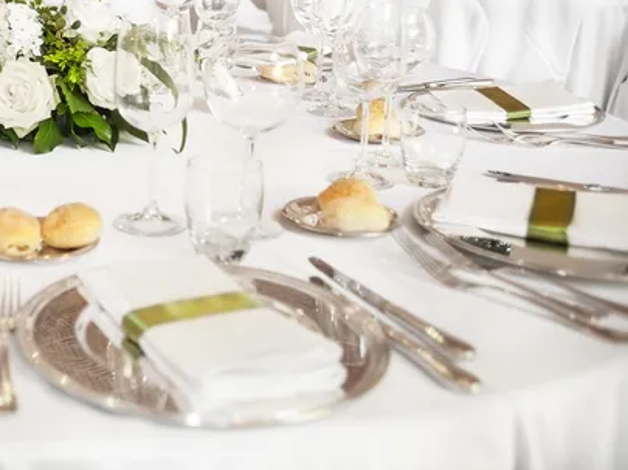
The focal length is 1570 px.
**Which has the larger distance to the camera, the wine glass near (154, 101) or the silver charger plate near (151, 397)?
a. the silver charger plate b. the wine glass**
b. the wine glass

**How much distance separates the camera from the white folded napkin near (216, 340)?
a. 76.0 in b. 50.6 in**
b. 50.6 in

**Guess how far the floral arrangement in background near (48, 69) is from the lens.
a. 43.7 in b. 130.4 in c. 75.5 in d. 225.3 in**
c. 75.5 in

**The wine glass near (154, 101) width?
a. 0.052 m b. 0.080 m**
b. 0.080 m

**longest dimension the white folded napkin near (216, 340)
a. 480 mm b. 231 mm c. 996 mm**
b. 231 mm

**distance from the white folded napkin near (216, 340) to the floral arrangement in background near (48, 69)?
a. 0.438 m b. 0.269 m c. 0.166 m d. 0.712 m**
d. 0.712 m

